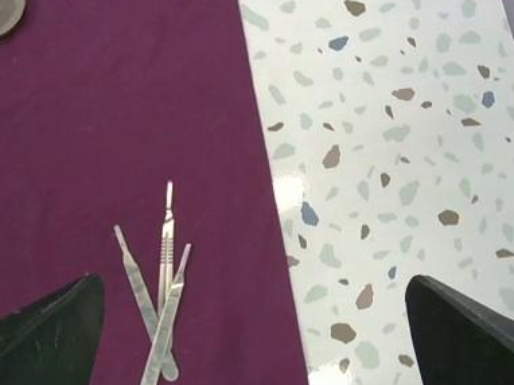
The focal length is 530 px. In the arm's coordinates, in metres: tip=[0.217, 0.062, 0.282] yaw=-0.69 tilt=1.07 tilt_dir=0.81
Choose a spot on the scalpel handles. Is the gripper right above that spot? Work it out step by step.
Scalpel handles: at (166, 321)
Going straight down, the gripper lands at: (214, 314)
Error right in the picture: about -0.037 m
Error up in the picture: about -0.006 m
Picture right, in the arm's axes = (cos(yaw), sin(yaw)) = (cos(-0.69), sin(-0.69)) = (0.771, -0.637)
Picture up, in the arm's axes = (-sin(yaw), cos(yaw)) = (0.637, 0.771)
Move = error right * picture right + error up * picture up = -0.037 * (0.771, -0.637) + (-0.006) * (0.637, 0.771) = (-0.032, 0.019) m
New position = tip + move = (0.217, 0.062) + (-0.032, 0.019) = (0.185, 0.081) m
Distance to move = sqrt((-0.032)^2 + 0.019^2) = 0.037 m
Lined up (within 0.02 m)? 0.037 >= 0.02, so no
